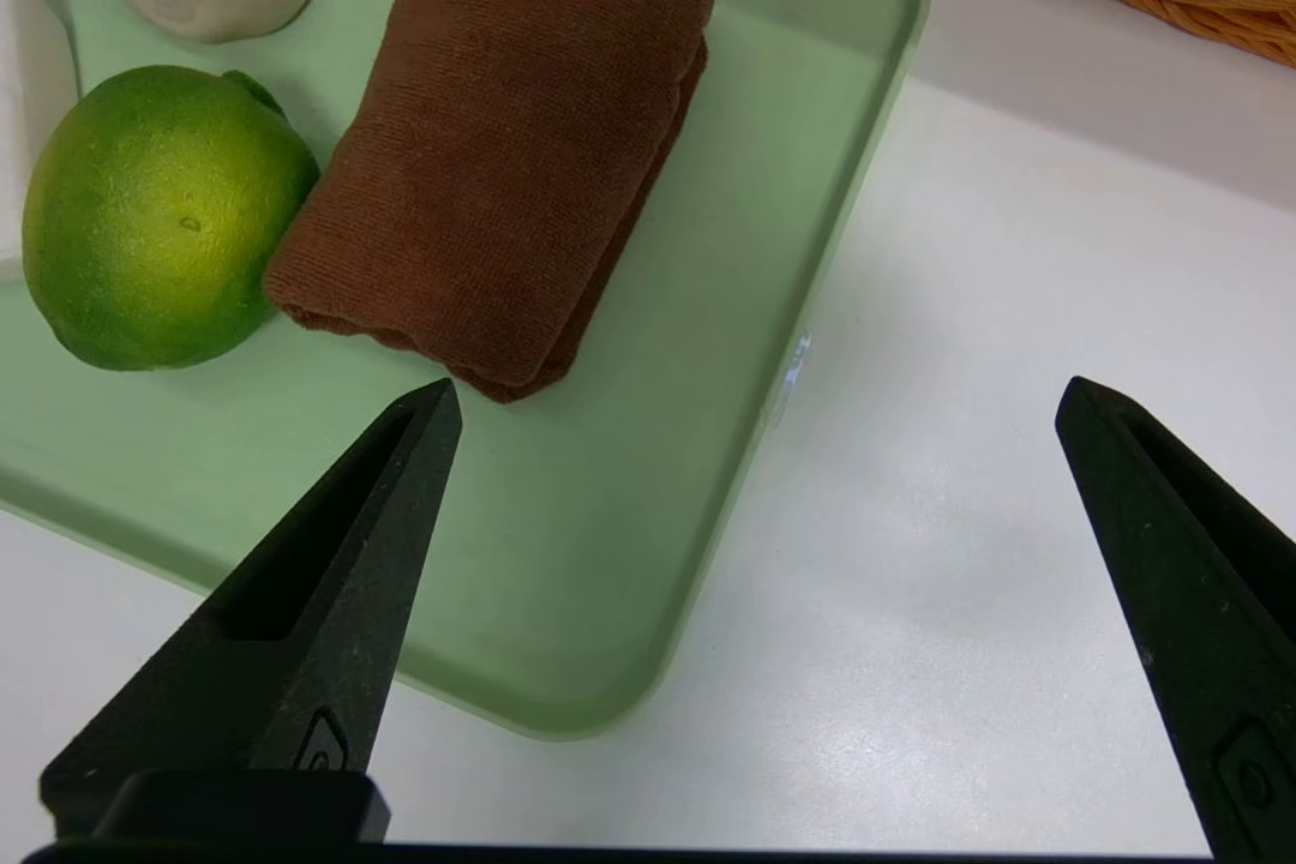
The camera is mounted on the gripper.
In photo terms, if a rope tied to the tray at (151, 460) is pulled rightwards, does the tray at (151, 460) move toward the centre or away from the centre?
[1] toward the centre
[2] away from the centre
1
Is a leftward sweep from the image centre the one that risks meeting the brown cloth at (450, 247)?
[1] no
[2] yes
2
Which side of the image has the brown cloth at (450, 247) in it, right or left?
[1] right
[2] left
2
